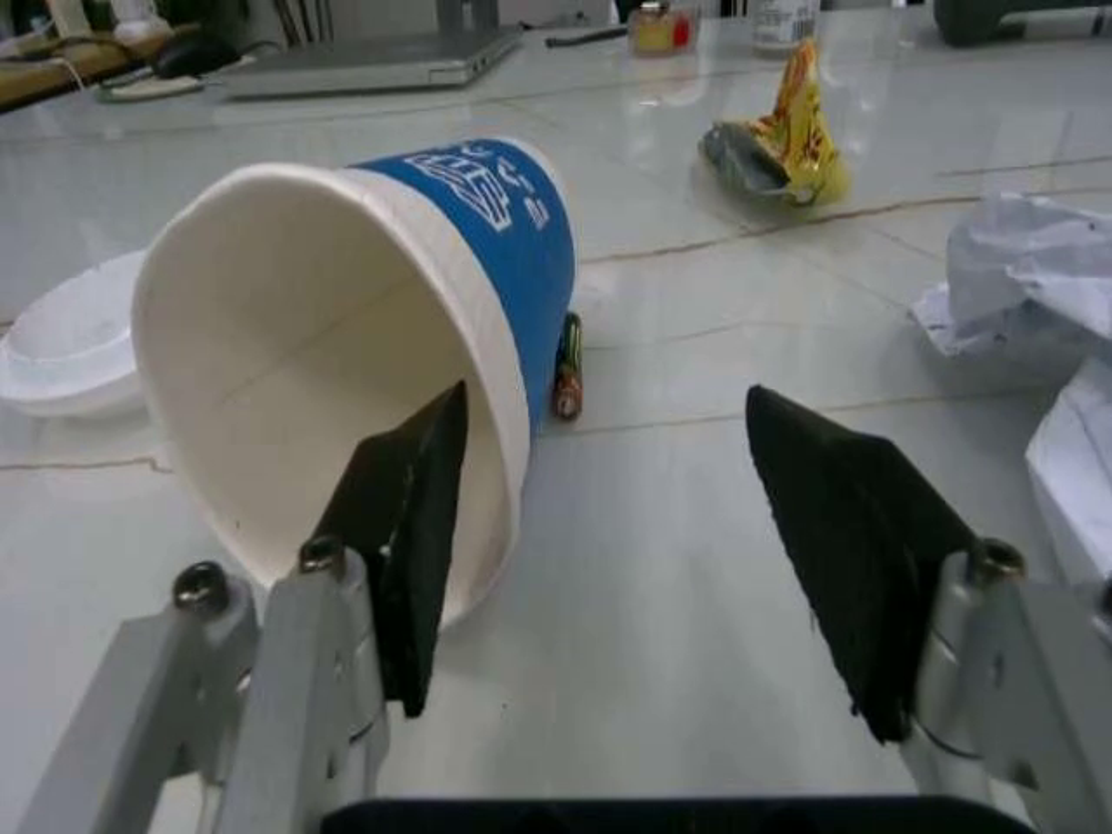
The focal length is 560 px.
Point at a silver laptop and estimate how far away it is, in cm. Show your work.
Pixel: (419, 59)
Endpoints: (223, 79), (503, 54)
Apparent size = √((503 − 223)² + (79 − 54)²) = 281 px
Physical size ≈ 29.3 cm
Depth = focal length × physical size / apparent size = 560 × 29.3 / 281 = 58.4 cm
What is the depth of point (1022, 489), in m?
0.147
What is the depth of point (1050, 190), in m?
0.264
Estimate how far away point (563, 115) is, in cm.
42.7
